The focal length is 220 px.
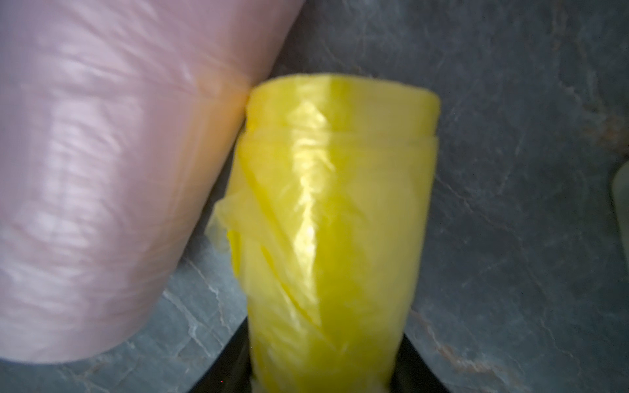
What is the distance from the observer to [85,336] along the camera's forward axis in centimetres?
6.3

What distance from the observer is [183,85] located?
4.6 cm

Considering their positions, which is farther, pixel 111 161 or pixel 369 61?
pixel 369 61

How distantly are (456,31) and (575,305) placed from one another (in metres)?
0.12

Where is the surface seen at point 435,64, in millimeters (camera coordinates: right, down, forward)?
(43, -42, 78)

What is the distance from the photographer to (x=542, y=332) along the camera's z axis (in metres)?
0.10

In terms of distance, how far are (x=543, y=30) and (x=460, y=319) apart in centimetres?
11.1

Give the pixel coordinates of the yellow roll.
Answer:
(333, 220)

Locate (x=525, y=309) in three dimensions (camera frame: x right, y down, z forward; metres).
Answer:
(0.097, 0.050, 0.101)

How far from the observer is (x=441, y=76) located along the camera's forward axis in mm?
79

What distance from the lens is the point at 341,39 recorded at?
0.08 meters

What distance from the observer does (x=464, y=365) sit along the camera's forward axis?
110 mm

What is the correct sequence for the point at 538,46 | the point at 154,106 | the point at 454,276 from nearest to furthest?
the point at 154,106, the point at 538,46, the point at 454,276

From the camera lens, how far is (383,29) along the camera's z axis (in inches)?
2.99

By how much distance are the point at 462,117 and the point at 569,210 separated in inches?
2.30

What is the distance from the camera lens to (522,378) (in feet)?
0.36

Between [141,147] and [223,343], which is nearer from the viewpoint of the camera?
[141,147]

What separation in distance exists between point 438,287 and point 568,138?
73 millimetres
